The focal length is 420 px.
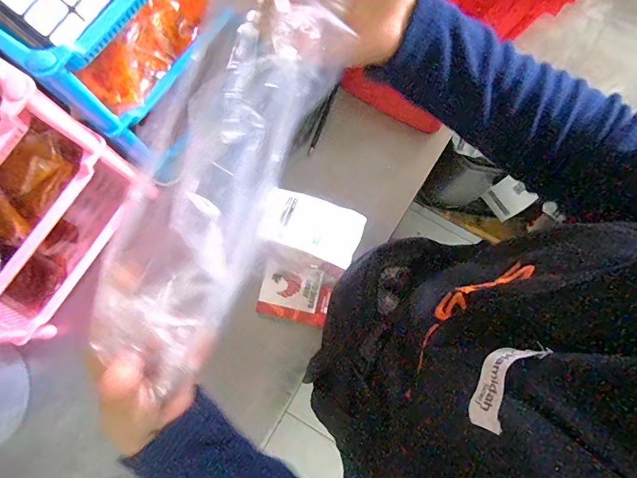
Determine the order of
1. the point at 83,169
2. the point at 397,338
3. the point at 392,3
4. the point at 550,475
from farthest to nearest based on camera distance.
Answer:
the point at 83,169 > the point at 397,338 > the point at 550,475 > the point at 392,3

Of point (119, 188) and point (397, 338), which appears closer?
point (397, 338)

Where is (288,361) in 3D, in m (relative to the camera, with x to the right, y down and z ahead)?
(-0.046, 0.189, 0.645)

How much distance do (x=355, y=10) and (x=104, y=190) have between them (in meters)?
0.54

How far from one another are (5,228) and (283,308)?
364 mm

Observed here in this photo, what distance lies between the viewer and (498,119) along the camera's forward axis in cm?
31.8

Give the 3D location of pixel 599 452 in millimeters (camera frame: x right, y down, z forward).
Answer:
(198, 150, 294)

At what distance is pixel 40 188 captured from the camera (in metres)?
0.51

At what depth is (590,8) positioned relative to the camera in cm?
64.1

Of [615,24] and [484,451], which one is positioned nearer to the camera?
[484,451]

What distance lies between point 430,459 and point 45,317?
0.55 meters

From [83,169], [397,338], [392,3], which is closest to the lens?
[392,3]

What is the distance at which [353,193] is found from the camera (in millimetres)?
757

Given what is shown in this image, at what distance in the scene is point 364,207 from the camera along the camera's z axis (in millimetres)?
762

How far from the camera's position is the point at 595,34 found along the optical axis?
0.66m

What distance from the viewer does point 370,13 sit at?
272 mm

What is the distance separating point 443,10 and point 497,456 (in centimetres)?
33.2

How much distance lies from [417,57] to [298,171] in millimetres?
425

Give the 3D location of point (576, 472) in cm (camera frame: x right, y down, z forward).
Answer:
(18.3, 16.5, 29.5)

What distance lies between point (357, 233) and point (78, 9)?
398mm

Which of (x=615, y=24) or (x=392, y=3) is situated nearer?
(x=392, y=3)

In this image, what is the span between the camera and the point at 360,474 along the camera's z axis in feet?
1.10

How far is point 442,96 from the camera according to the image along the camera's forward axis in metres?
0.32
